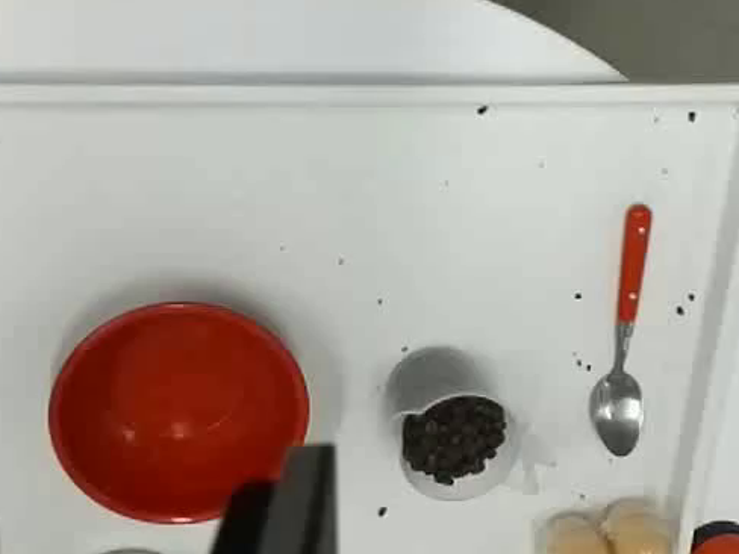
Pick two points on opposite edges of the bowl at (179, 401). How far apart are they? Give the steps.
Real size ≈ 16.0 cm
Opposite edges: (71, 477), (280, 342)
Apparent size = √((280 − 71)² + (477 − 342)²) = 249 px
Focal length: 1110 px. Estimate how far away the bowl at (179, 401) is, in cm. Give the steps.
Depth = focal length × real size ÷ apparent size = 1110 × 16.0 ÷ 249 = 71.3 cm
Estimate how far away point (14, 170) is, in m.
0.67
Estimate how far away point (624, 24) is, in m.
1.49
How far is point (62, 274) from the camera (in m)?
0.70
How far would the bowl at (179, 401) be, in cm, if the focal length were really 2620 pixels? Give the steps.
Depth = focal length × real size ÷ apparent size = 2620 × 16.0 ÷ 249 = 168.4 cm
